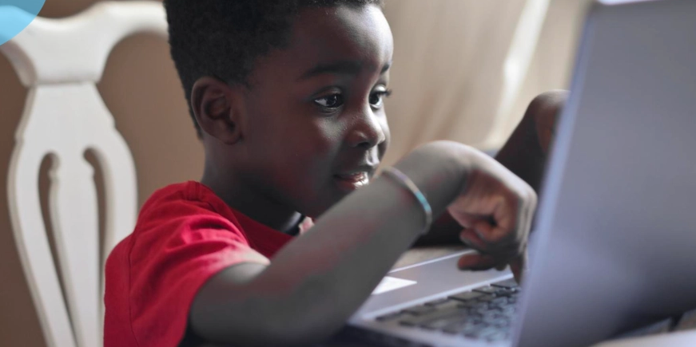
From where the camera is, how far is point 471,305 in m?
0.44

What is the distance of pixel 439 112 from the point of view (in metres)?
1.23

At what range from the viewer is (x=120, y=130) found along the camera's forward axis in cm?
108

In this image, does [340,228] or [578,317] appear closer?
[578,317]

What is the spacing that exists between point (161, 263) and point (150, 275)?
12mm

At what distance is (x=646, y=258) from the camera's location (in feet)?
1.17

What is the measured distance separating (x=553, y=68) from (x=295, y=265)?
1.26 meters

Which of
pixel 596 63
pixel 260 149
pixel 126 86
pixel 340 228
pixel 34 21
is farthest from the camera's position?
pixel 126 86

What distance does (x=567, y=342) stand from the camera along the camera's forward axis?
346 mm

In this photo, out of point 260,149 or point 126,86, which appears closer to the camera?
point 260,149

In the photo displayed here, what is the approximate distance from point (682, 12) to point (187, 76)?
51cm

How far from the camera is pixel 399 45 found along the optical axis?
120 centimetres

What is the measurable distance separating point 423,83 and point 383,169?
81cm

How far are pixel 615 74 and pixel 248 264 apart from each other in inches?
9.5

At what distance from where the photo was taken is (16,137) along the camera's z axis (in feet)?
2.94

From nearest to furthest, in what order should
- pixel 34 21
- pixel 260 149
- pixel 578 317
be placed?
pixel 578 317, pixel 260 149, pixel 34 21

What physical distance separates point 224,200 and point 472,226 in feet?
0.85

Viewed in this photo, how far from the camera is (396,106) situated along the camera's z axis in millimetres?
1225

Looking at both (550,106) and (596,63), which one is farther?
(550,106)

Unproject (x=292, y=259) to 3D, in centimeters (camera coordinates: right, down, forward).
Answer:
(-3, 5, 40)

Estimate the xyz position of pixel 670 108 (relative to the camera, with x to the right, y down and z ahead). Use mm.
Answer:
(141, -28, 313)

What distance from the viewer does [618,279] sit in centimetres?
35

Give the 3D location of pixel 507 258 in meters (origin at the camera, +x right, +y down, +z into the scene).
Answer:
(0.11, 0.06, 0.50)
